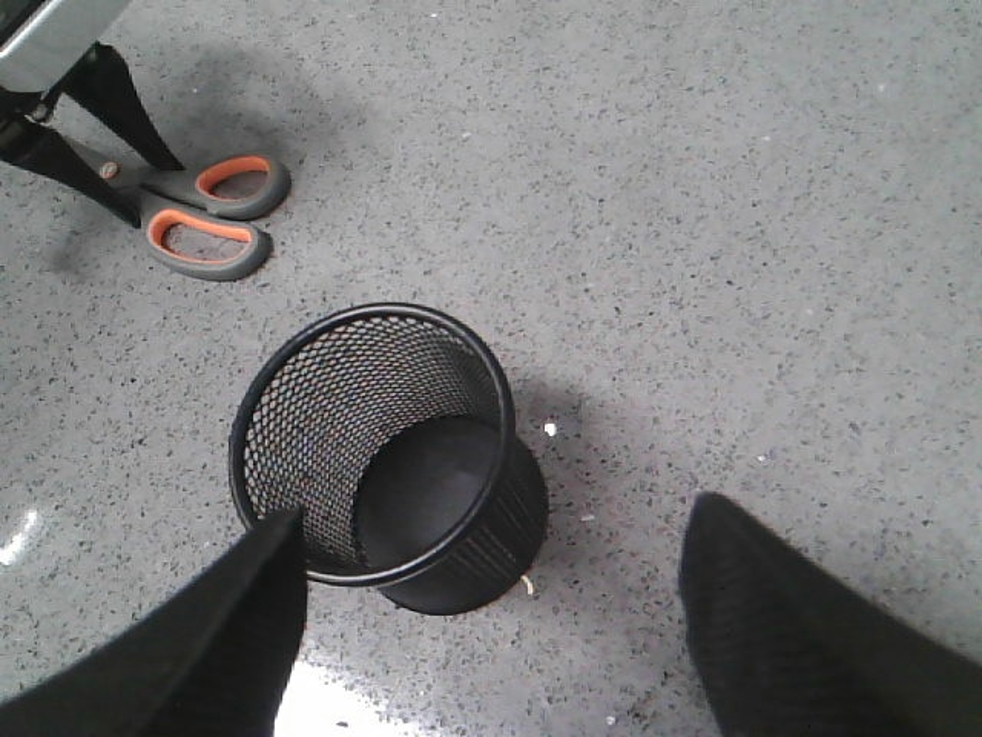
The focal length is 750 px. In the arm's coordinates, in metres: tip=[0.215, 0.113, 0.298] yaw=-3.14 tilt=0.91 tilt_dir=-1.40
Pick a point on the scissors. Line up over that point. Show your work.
Scissors: pixel (172, 200)
Going straight down, the gripper lands at: (611, 686)
Error right in the picture ≈ -0.211 m
Error up in the picture ≈ 0.253 m
Picture right, in the arm's axes = (cos(yaw), sin(yaw)) = (cos(-3.14), sin(-3.14)) = (-1.000, -0.002)
Picture up, in the arm's axes = (-sin(yaw), cos(yaw)) = (0.002, -1.000)
Move = error right · picture right + error up · picture up = -0.211 · (-1.000, -0.002) + 0.253 · (0.002, -1.000) = (0.212, -0.253) m
New position = tip + move = (0.215, 0.113) + (0.212, -0.253) = (0.427, -0.140) m
Length of the move = √(0.212² + (-0.253)²) = 0.330 m
Lined up already (within 0.02 m)? 0.330 ≥ 0.02, so no
